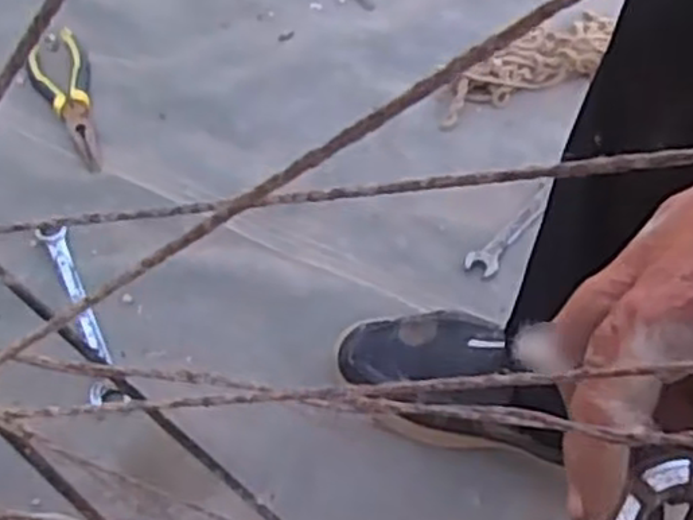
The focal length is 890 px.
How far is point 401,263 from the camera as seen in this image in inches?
30.24

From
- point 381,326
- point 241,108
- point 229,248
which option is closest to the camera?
point 381,326

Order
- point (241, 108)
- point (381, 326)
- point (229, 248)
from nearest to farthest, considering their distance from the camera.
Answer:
point (381, 326)
point (229, 248)
point (241, 108)

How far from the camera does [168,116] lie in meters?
0.859

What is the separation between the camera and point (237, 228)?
0.790 m

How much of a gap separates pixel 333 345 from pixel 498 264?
0.164 metres

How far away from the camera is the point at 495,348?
0.655 metres

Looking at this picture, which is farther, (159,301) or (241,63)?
(241,63)

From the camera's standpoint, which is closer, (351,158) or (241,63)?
(351,158)

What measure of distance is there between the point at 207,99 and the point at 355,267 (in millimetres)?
245

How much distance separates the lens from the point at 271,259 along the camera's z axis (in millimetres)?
768

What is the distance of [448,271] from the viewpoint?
2.500 feet

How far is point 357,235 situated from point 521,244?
14.3 centimetres

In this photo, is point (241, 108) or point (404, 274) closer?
point (404, 274)

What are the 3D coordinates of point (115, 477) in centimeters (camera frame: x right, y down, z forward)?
(-17.2, 16.1, 65.6)

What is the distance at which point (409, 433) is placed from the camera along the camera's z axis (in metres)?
0.680

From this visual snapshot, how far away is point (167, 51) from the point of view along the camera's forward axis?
92.0cm

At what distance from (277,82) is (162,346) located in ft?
1.036

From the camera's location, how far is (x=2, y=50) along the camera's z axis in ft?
2.943

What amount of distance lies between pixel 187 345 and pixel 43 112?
0.293 m

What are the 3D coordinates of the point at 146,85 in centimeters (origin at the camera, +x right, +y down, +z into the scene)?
(-19.9, -17.3, 88.1)

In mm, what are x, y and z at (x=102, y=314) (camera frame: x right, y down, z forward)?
(-199, 45, 723)

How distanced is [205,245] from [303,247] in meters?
0.086
